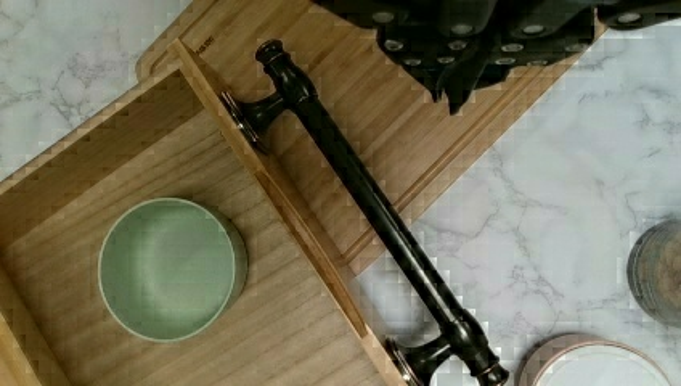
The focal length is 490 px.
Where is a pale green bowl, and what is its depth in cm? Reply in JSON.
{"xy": [169, 269], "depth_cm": 43.9}
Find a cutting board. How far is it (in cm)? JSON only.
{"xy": [386, 89], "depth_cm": 45.8}
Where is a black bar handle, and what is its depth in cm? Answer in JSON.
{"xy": [362, 200], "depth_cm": 37.7}
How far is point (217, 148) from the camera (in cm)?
44.5
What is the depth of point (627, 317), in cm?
44.2
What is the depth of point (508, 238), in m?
0.454
